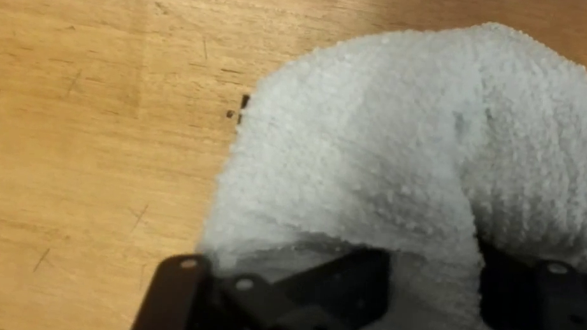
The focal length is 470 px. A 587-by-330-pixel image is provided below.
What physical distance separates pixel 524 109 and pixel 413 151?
34 mm

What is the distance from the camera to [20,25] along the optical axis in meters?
0.274

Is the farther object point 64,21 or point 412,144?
point 64,21

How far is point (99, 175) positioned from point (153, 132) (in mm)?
42

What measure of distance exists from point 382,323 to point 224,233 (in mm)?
52

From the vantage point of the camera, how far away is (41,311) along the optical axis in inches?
11.80

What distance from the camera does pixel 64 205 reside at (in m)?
0.288

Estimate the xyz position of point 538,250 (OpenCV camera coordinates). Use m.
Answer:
(0.068, 0.024, 0.127)

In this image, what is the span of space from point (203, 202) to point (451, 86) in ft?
0.617

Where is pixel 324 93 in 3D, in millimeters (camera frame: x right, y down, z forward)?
(9, -21, 134)

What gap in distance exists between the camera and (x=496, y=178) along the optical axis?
4.92 inches

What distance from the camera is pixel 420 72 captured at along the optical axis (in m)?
0.129

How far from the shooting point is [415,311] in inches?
5.07

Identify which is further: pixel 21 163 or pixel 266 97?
pixel 21 163

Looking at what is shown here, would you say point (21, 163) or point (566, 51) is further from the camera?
point (21, 163)

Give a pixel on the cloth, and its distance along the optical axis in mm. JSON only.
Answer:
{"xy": [352, 118], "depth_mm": 129}

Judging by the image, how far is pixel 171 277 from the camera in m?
0.119

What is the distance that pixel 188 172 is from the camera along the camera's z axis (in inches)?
11.02
